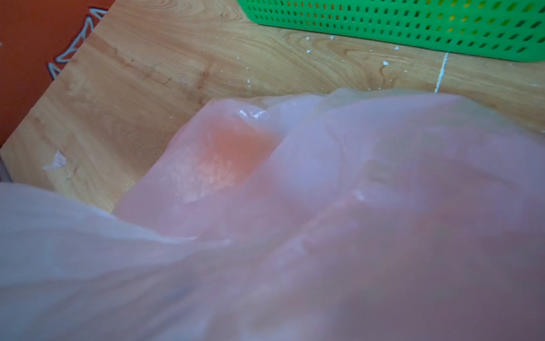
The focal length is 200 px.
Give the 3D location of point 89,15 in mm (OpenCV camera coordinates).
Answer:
(-381, -303, 390)

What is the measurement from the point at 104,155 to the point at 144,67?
13.7 cm

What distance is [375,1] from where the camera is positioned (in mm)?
159

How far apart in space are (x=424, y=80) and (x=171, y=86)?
11.45 inches

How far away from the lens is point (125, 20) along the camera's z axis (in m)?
0.348

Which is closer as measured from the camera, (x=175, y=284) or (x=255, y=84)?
(x=175, y=284)

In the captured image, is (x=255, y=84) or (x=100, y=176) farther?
(x=100, y=176)

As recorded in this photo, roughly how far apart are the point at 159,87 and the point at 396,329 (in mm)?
343

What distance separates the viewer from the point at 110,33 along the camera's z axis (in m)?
0.350

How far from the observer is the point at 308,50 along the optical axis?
22.7cm

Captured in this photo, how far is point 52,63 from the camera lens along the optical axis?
0.380m

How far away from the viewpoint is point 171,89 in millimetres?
269

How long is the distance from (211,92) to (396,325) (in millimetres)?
266

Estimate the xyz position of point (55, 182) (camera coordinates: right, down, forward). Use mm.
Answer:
(-315, 16, 280)

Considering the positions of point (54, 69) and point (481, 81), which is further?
point (54, 69)

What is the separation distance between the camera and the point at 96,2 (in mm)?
390

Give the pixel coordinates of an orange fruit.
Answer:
(233, 147)

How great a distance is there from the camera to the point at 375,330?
2.47 inches
